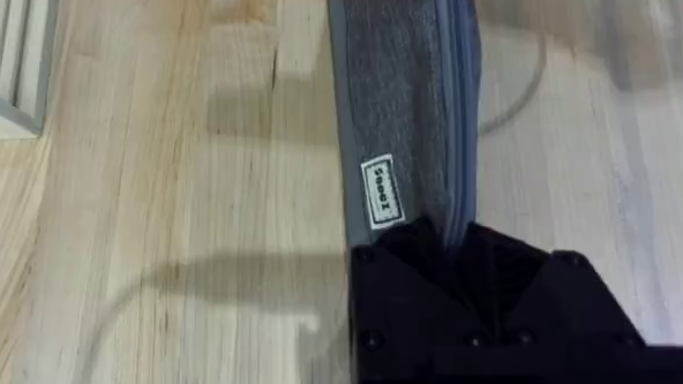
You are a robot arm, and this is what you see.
At what distance from the camera does the spot at pixel <263, 22> appear? (Unit: inches) Number only. -> 11.5
Can you tell how far the spot at pixel <111, 110> is from the camera? (Unit: inches) Number only. -> 10.7
Next: depth of the spot at pixel <672, 135> minus depth of the spot at pixel <69, 377>. (Unit: inches) Number only. -> 2.2
distance camera the spot at pixel <668, 87>
(Unit: inches) Number only. -> 11.7
The spot at pixel <162, 192> closer than 20in to the lens? Return a boolean. -> True
Can you measure the spot at pixel <668, 87> to the spot at pixel <263, 22>? (Unit: inches) Number only. -> 11.3
Please tell me the depth of the spot at pixel <217, 62> as seen from the camera. (Unit: inches) Number only. -> 11.2
